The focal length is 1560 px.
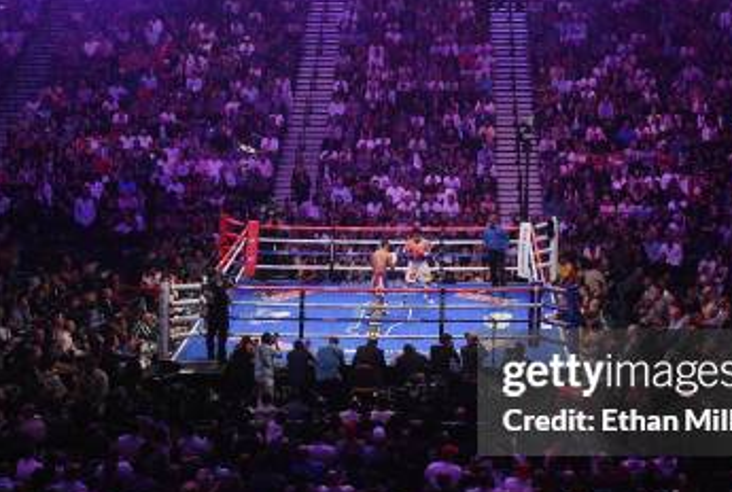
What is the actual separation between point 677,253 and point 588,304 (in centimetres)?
465

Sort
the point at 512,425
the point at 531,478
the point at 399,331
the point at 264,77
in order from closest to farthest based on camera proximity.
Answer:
1. the point at 531,478
2. the point at 512,425
3. the point at 399,331
4. the point at 264,77

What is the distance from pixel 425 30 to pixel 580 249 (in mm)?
9426

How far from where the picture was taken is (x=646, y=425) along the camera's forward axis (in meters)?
14.6

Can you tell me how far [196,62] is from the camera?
32.0 m

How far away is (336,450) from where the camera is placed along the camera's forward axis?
13.3 metres

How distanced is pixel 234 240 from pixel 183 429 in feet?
34.8

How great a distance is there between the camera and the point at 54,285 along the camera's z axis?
21.1m

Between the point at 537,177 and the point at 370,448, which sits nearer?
the point at 370,448

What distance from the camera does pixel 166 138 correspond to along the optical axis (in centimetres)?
2980

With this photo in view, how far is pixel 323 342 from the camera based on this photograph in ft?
64.0

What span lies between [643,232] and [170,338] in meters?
9.59

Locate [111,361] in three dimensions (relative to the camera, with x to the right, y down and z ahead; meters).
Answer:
(-2.71, 1.23, 16.62)

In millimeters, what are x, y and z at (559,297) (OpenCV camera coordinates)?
(2514, 677, 20368)

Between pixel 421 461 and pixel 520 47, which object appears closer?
pixel 421 461

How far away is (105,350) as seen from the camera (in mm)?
17069

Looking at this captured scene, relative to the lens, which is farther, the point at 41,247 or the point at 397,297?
the point at 41,247

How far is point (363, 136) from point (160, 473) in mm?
18386

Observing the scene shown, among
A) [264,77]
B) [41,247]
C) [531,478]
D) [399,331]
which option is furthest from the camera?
[264,77]

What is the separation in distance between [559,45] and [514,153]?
3.67 m

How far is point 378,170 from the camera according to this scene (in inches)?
1147

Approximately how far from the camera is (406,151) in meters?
29.6

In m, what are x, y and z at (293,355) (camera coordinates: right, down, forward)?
(-0.79, 1.20, 17.11)
